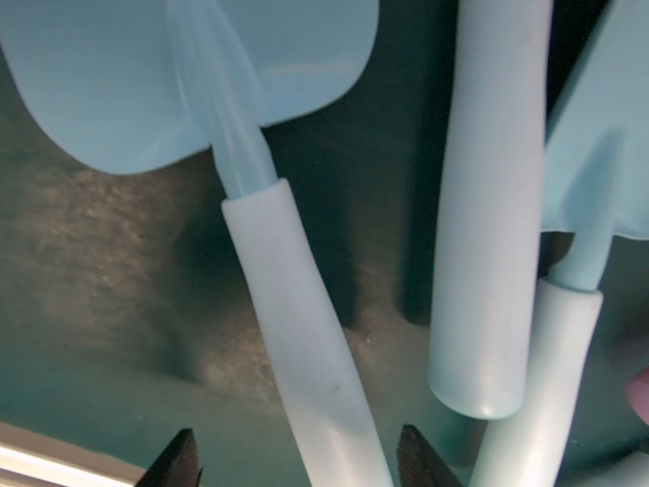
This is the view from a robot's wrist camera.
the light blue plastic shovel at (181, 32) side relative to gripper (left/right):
Left
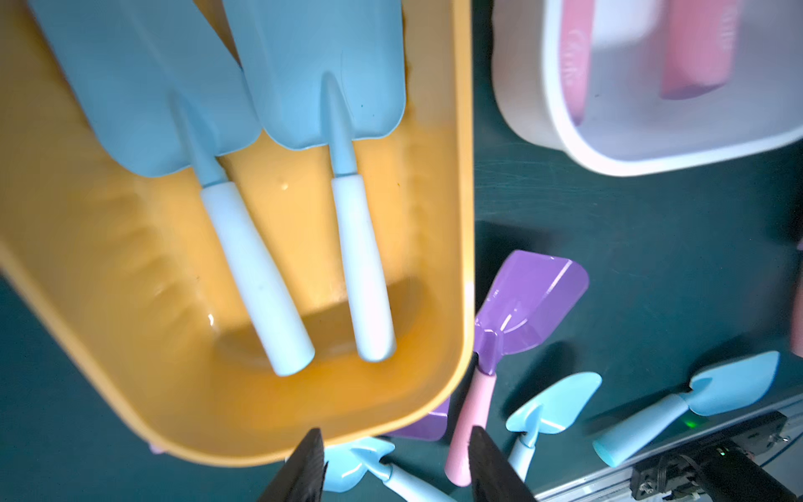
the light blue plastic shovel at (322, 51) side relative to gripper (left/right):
Left
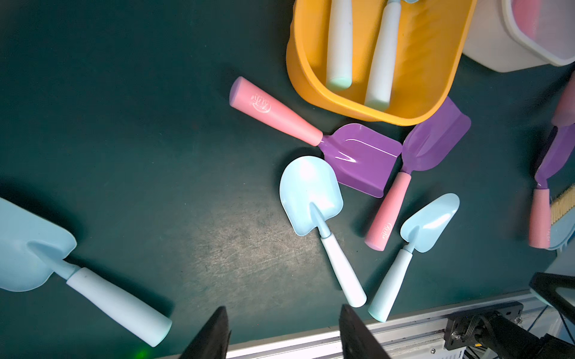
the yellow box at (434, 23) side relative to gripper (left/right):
Right
